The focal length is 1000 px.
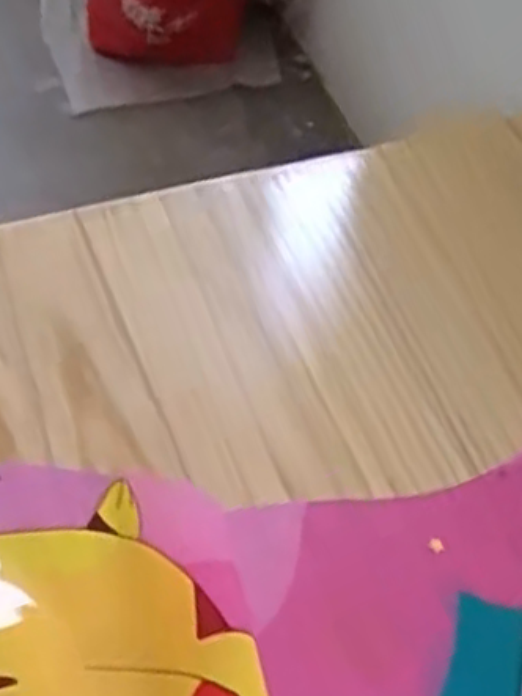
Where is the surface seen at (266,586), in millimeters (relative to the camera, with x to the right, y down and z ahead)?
(3, 113, 463)

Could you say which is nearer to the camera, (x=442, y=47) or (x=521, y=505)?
(x=521, y=505)

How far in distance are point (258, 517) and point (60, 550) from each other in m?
0.10

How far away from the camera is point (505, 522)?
50.7 cm

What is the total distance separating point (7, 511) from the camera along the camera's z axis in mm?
482

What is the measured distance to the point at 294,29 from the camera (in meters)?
1.47

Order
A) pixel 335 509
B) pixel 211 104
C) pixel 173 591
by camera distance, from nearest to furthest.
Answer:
pixel 173 591 < pixel 335 509 < pixel 211 104

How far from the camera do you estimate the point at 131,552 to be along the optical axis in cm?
46.8

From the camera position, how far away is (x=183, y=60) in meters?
1.44

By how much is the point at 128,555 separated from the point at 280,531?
7.5 cm

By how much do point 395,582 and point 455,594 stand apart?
30 mm

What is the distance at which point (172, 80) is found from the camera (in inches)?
57.79

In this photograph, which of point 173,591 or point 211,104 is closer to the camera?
point 173,591

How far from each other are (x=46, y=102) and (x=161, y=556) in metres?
1.07

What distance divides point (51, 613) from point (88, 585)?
0.85 inches

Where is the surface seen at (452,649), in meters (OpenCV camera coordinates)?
(0.091, 0.143, 0.465)

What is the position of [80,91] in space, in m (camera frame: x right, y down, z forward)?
(-0.266, -0.374, 1.507)

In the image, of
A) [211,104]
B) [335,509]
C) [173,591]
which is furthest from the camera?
[211,104]

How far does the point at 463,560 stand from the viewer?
1.615 ft

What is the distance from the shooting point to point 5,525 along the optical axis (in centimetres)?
48.0

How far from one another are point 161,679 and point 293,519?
104 millimetres

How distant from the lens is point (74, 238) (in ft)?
1.94
